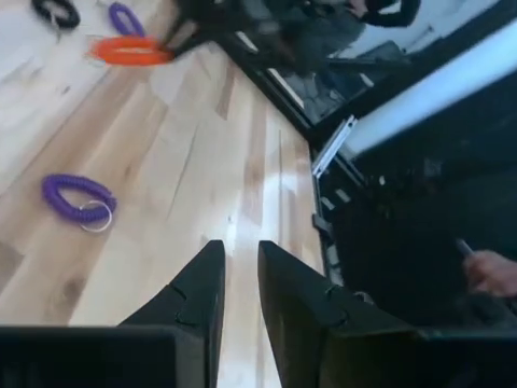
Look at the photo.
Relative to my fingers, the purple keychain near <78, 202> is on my left.
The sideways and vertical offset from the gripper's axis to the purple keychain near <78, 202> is 11.6 cm left and 4.2 cm down.
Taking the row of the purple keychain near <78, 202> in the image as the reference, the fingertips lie below it.
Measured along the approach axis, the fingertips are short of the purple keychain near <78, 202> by 16.0 cm.
